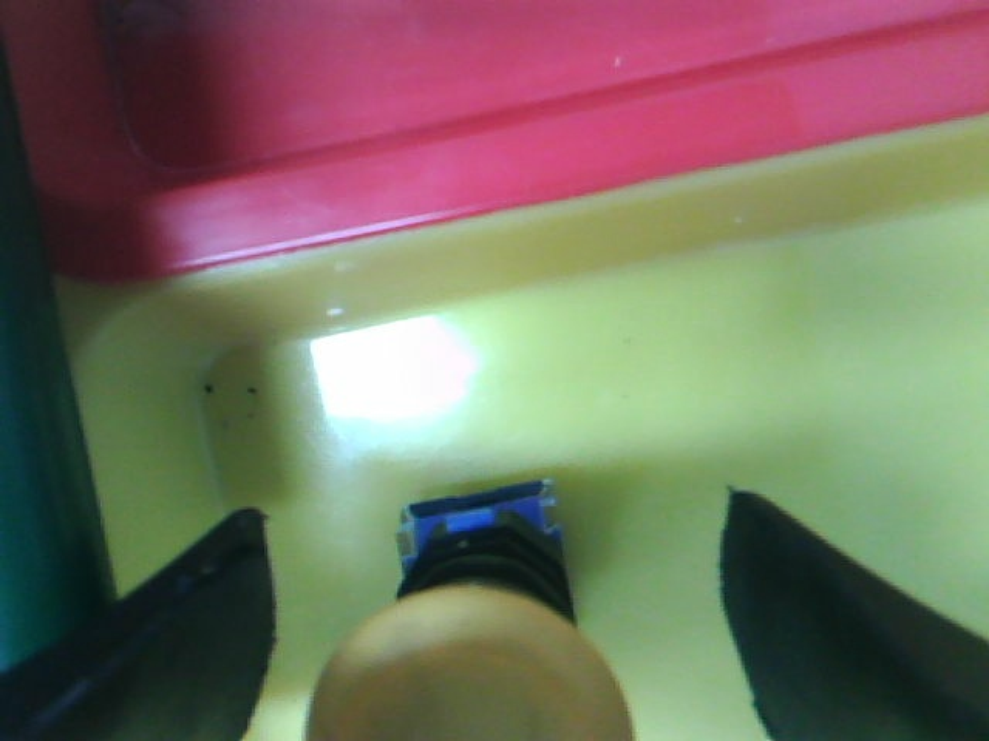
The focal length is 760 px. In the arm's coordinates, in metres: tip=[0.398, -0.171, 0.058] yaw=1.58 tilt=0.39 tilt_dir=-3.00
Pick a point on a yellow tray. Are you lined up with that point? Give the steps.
Yellow tray: pixel (767, 324)
Going straight down, the gripper lands at: (509, 561)
Offset right in the picture ≈ 0.052 m
Offset up in the picture ≈ 0.038 m
Picture right, in the arm's axes = (cos(yaw), sin(yaw)) = (cos(1.58), sin(1.58)) = (-0.009, 1.000)
Picture up, in the arm's axes = (-sin(yaw), cos(yaw)) = (-1.000, -0.009)
Move = offset right * picture right + offset up * picture up = 0.052 * (-0.009, 1.000) + 0.038 * (-1.000, -0.009) = (-0.038, 0.052) m
Goal = tip + move = (0.398, -0.171) + (-0.038, 0.052) = (0.360, -0.119) m
Length of the move = sqrt((-0.038)^2 + 0.052^2) = 0.064 m
Lined up (within 0.02 m)? 0.064 >= 0.02, so no
